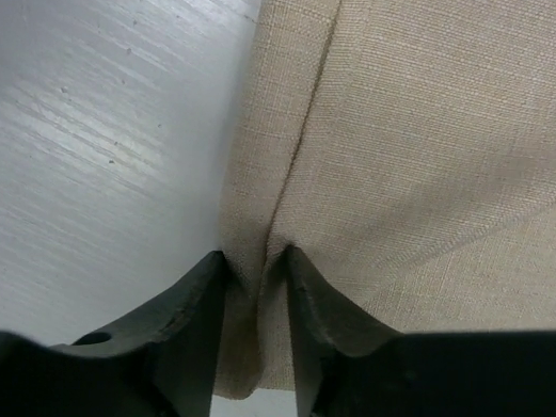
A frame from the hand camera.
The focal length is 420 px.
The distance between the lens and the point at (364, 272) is 15.6 centimetres.
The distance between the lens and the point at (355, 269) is 15.5 centimetres.
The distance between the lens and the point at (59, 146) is 13.1 centimetres.
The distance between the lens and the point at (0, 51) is 12.0 centimetres.
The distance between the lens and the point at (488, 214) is 15.2 centimetres.
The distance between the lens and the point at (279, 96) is 12.9 centimetres.
